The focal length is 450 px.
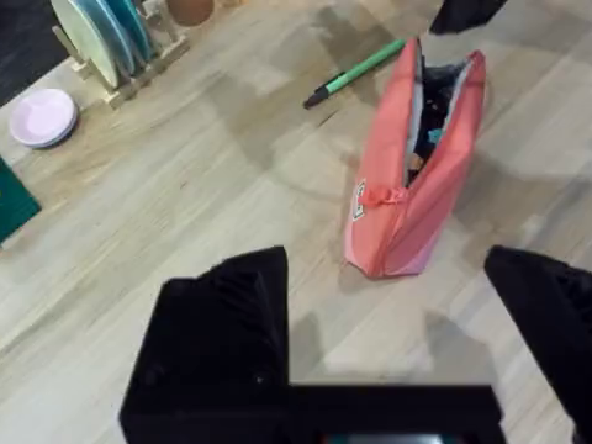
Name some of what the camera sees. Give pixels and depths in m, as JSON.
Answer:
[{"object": "bag", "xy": [424, 207], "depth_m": 0.381}]

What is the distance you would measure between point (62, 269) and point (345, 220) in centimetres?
30.2

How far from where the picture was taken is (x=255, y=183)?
48.5cm

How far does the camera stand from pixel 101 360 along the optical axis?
16.85 inches

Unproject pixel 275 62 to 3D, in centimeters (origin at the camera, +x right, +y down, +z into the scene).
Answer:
(-2.5, -19.3, 54.4)

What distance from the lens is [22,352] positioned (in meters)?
0.438

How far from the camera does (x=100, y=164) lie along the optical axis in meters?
0.513

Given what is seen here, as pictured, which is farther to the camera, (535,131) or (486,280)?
(535,131)

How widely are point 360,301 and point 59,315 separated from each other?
30.3cm

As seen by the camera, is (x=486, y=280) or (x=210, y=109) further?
(x=210, y=109)

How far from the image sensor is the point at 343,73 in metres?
0.517

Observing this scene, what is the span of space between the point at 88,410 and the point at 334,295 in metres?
0.254

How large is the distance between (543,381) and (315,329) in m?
0.200

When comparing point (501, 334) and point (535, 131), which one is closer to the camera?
point (501, 334)

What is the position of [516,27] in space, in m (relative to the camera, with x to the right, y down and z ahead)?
(0.255, -0.225, 0.530)

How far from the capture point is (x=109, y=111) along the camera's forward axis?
1.774 ft

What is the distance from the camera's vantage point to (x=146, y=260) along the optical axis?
0.463m

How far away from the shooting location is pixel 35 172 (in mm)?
518
